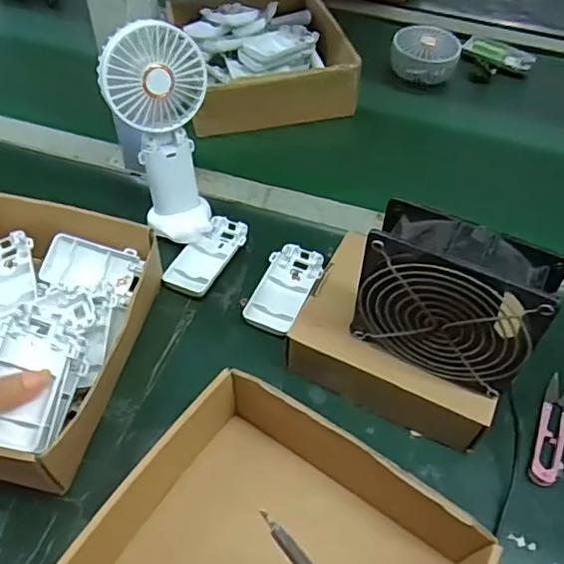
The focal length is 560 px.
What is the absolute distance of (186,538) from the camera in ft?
1.322

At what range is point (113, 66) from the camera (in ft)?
1.489

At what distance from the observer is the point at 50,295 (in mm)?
448

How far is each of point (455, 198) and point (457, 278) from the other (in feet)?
1.650

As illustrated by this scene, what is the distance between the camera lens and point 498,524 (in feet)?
1.343

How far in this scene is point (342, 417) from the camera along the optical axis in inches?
18.12

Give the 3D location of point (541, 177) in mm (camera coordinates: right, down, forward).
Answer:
(345, -138, 748)

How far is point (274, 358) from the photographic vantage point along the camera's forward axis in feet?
1.584

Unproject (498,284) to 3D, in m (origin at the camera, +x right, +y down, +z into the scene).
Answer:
(0.129, 0.001, 0.334)

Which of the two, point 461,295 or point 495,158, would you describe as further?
point 495,158

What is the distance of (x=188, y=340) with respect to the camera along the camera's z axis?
0.493 m

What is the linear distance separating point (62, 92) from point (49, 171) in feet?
0.952

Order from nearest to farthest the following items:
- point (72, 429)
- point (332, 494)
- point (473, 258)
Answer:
1. point (473, 258)
2. point (72, 429)
3. point (332, 494)

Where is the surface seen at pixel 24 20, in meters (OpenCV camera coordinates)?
(-0.379, -0.385, 0.829)

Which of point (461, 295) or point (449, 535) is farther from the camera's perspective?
point (449, 535)

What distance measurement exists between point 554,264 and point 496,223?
18.28 inches

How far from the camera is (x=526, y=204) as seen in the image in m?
0.762

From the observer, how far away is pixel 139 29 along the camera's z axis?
1.476ft

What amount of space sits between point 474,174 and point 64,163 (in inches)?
21.41

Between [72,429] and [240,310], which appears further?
[240,310]

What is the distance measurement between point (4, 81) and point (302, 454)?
715 mm

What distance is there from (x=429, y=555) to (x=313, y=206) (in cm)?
34.2

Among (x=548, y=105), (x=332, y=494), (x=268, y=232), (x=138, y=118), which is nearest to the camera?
(x=332, y=494)
